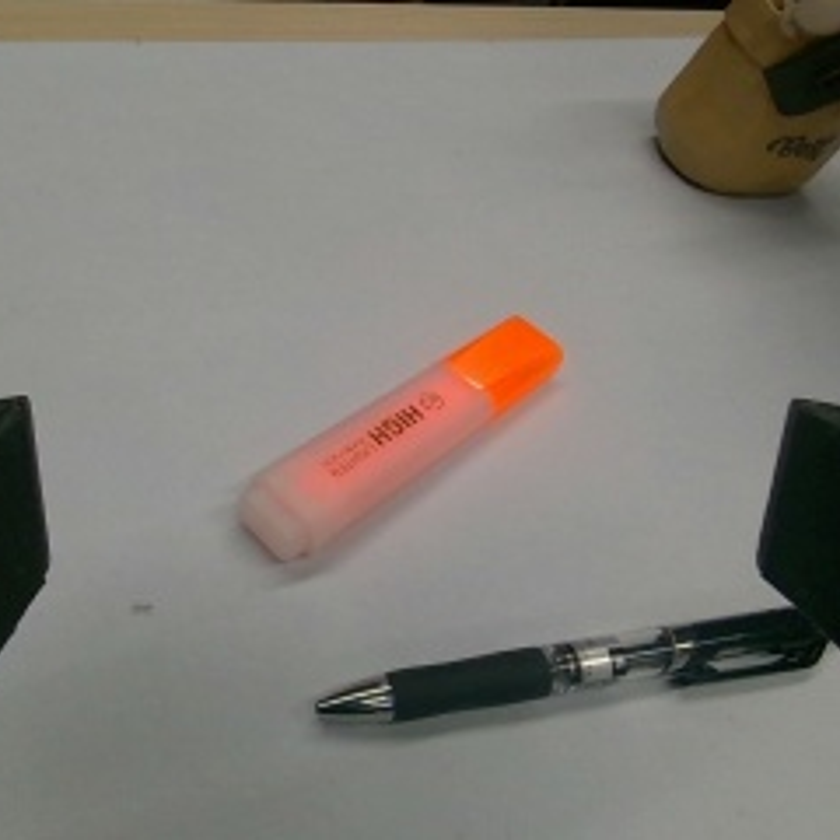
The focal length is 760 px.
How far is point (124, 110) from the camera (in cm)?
31.6
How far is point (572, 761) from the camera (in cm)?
17.3
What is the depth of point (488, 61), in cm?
41.3
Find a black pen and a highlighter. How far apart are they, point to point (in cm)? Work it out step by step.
Black pen: pixel (764, 642), depth ≈ 19.5 cm
Highlighter: pixel (355, 463), depth ≈ 19.7 cm
Gap in the image plane ≈ 11.6 cm
Depth gap = 19.7 − 19.5 = 0.2 cm
Distance = √(gap in the image plane² + depth gap²) = √(11.6² + 0.2²) = 11.6 cm
